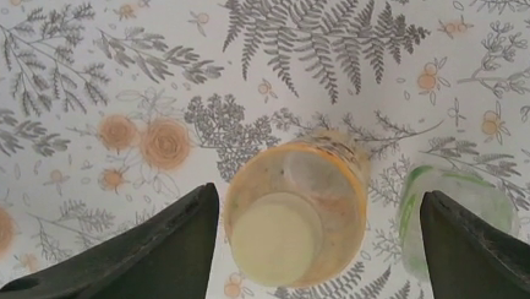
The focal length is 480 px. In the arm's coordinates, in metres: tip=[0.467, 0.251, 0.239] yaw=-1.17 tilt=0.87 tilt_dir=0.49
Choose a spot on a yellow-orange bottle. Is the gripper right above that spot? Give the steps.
Yellow-orange bottle: pixel (294, 217)
Spot straight below the gripper: (330, 184)
Error right in the image ≈ -0.011 m
Error up in the image ≈ -0.010 m
Image right, in the arm's axes = (cos(yaw), sin(yaw)) = (cos(-1.17), sin(-1.17)) = (0.390, -0.921)
Image up, in the arm's axes = (-sin(yaw), cos(yaw)) = (0.921, 0.390)
Move = error right × image right + error up × image up = -0.011 × (0.390, -0.921) + (-0.010) × (0.921, 0.390) = (-0.014, 0.006) m
Goal = tip + move = (0.467, 0.251) + (-0.014, 0.006) = (0.453, 0.257) m
Length of the move = √((-0.014)² + 0.006²) = 0.015 m
Lined up (within 0.02 m)? 0.015 < 0.02, so yes
